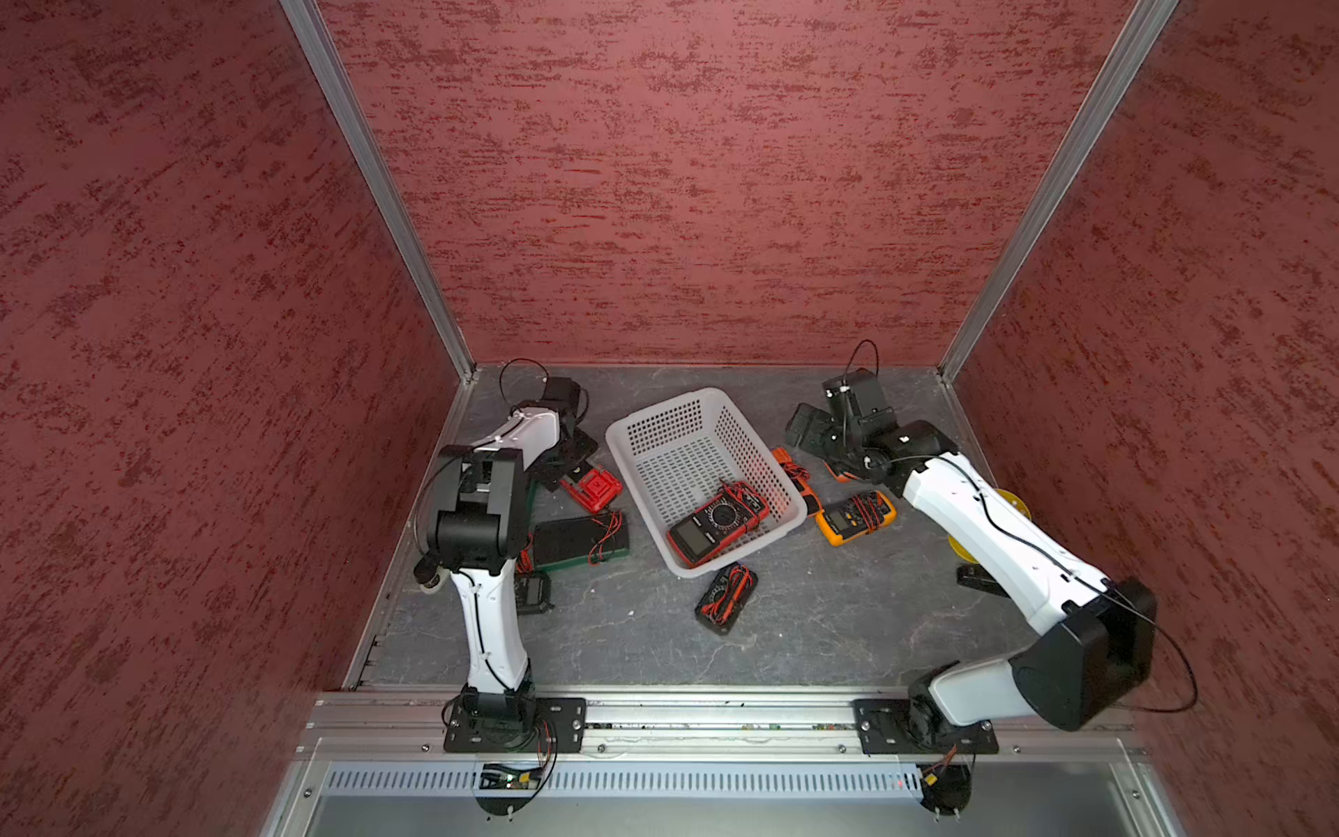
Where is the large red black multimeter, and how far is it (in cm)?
(738, 508), 93.7 cm
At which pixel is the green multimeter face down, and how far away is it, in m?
(604, 533), 0.910 m
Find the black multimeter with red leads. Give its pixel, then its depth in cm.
(724, 600), 83.3 cm
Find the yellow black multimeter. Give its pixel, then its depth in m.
(841, 522), 0.939 m
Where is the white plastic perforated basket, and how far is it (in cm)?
(710, 448), 107.2 cm
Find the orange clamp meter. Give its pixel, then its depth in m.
(799, 474), 0.983 m
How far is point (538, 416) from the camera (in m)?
0.722
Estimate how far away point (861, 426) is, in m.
0.607
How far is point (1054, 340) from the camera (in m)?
0.919
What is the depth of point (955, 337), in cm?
120.2
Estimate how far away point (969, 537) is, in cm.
50.2
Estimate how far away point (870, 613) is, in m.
0.869
